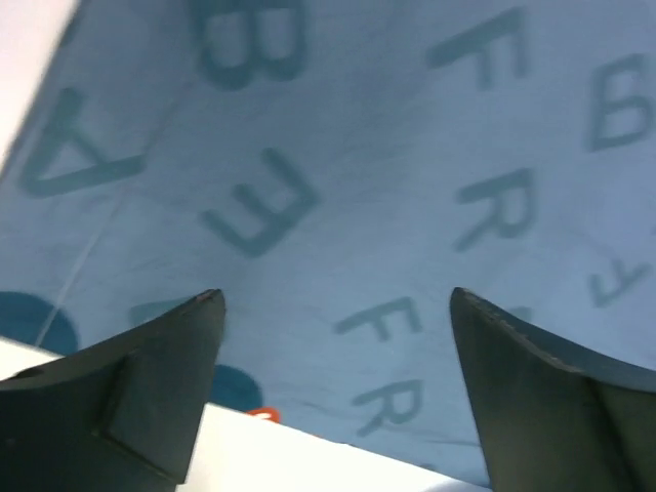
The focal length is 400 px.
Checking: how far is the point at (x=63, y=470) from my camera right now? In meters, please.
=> About 0.067 meters
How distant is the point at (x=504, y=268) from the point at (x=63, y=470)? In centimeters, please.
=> About 27.0 centimeters
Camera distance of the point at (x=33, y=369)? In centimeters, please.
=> About 7.6 centimeters
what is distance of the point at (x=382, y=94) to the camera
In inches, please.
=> About 8.4 inches
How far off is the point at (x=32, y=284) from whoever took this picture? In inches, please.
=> About 8.7 inches
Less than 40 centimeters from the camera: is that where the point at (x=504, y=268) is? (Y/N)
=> Y
